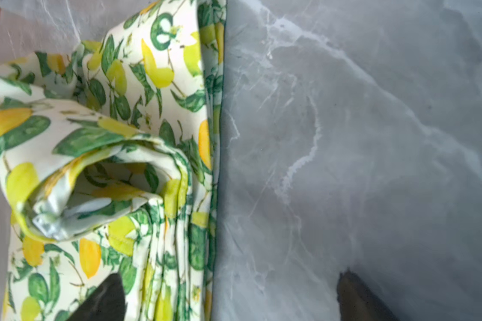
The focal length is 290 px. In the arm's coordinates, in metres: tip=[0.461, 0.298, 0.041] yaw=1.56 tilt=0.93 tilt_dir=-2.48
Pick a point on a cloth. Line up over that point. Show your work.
Cloth: at (96, 126)
Where the gripper would land: (276, 272)
Offset right in the image: about -0.053 m
Offset up in the image: about 0.053 m
Image right, in the arm's axes = (cos(yaw), sin(yaw)) = (cos(1.56), sin(1.56)) = (0.011, 1.000)
Image up, in the arm's axes = (-sin(yaw), cos(yaw)) = (-1.000, 0.011)
Move = offset right * image right + offset up * image up = -0.053 * (0.011, 1.000) + 0.053 * (-1.000, 0.011) = (-0.054, -0.052) m
Goal = tip + move = (0.461, 0.298) + (-0.054, -0.052) = (0.407, 0.246) m
Distance to move = sqrt((-0.054)^2 + (-0.052)^2) = 0.075 m
Already lined up (within 0.02 m)? 0.075 >= 0.02, so no
